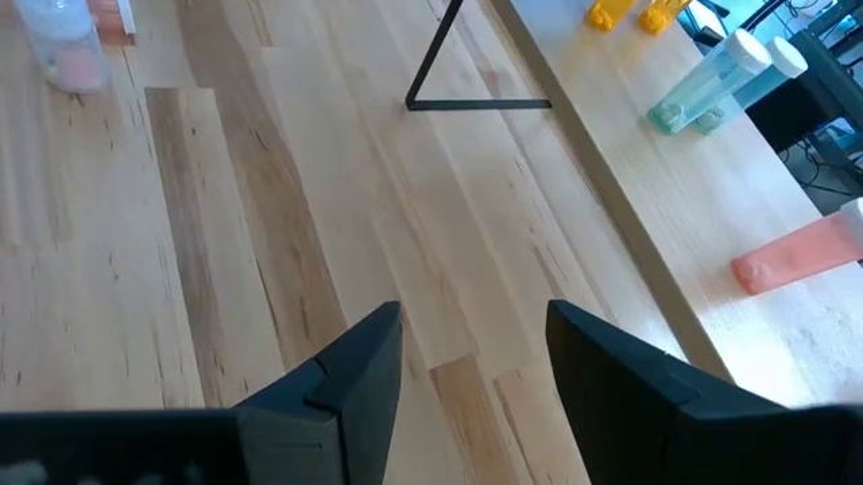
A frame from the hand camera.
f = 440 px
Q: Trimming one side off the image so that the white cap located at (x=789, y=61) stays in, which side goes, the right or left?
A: left
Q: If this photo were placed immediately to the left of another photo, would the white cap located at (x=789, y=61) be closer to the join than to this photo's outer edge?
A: yes
